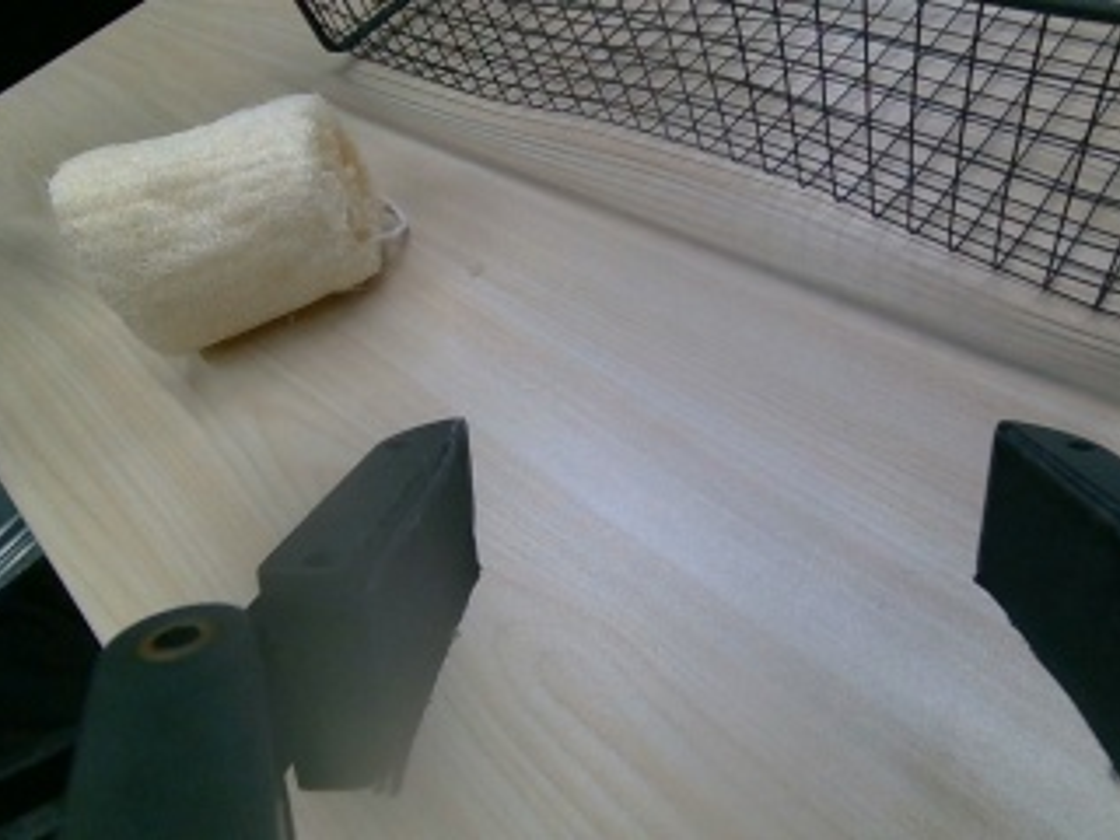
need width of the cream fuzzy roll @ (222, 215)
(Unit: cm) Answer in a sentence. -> The cream fuzzy roll @ (222, 215) has a width of 5.9cm.
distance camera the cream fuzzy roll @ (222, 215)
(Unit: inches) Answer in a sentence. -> The camera is separated from the cream fuzzy roll @ (222, 215) by 8.7in.
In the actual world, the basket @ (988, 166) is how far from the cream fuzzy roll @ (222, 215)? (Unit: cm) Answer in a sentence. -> As the crow flies, the basket @ (988, 166) to the cream fuzzy roll @ (222, 215) is 22.6cm.
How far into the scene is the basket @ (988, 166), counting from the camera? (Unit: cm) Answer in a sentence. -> Looking through the camera, the basket @ (988, 166) is about 22.4cm away.
